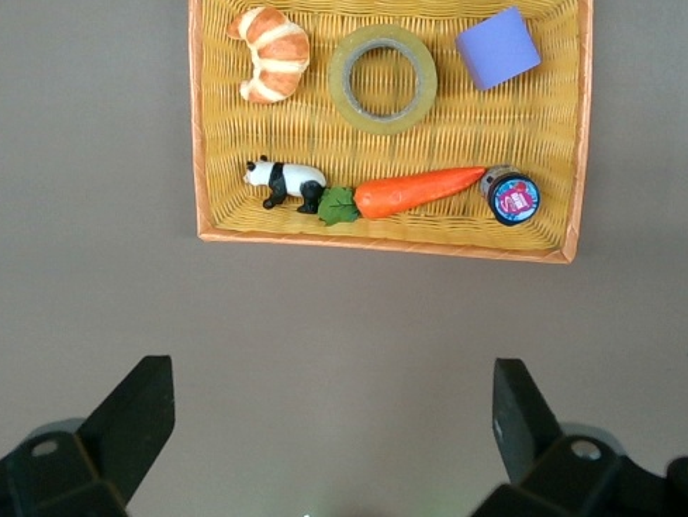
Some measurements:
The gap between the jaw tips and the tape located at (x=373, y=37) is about 440 millimeters.
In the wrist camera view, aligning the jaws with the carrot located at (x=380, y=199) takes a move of 24 millimeters right and 9 millimeters up.
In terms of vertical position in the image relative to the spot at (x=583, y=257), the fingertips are further down.
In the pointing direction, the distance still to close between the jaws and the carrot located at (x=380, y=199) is 429 millimeters.
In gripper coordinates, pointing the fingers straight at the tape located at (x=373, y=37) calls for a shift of 16 millimeters right and 176 millimeters up.
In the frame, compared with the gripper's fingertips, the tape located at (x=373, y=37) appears higher.
